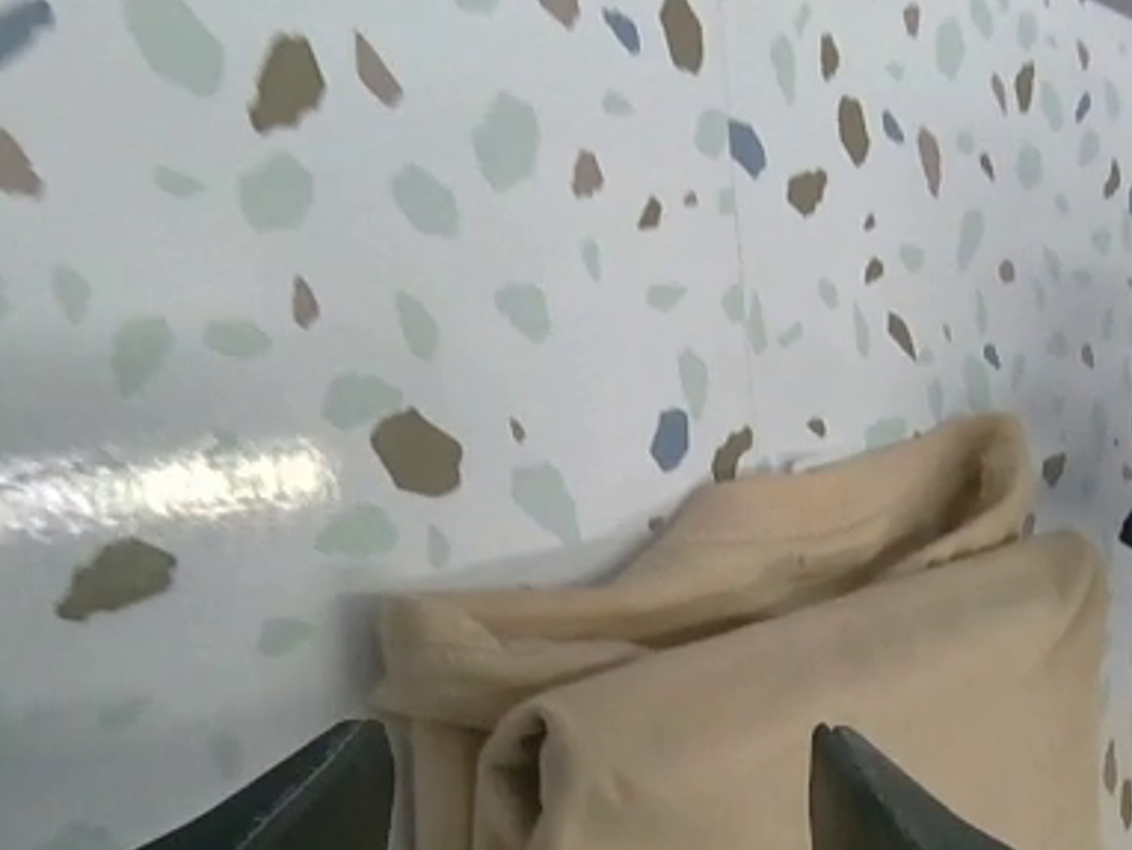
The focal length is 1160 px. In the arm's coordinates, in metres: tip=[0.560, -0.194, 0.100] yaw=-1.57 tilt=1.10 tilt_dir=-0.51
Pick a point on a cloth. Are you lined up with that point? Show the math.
Cloth: pixel (611, 735)
Going straight down, the gripper lands at: (291, 708)
Offset right in the picture: about 0.041 m
Offset up in the picture: about -0.005 m
Picture right, in the arm's axes = (cos(yaw), sin(yaw)) = (cos(-1.57), sin(-1.57)) = (0.001, -1.000)
Picture up, in the arm's axes = (-sin(yaw), cos(yaw)) = (1.000, 0.001)
Move = offset right * picture right + offset up * picture up = 0.041 * (0.001, -1.000) + (-0.005) * (1.000, 0.001) = (-0.005, -0.041) m
New position = tip + move = (0.560, -0.194) + (-0.005, -0.041) = (0.555, -0.235) m
Length of the move = sqrt((-0.005)^2 + (-0.041)^2) = 0.041 m
Lined up (within 0.02 m)? 0.041 >= 0.02, so no
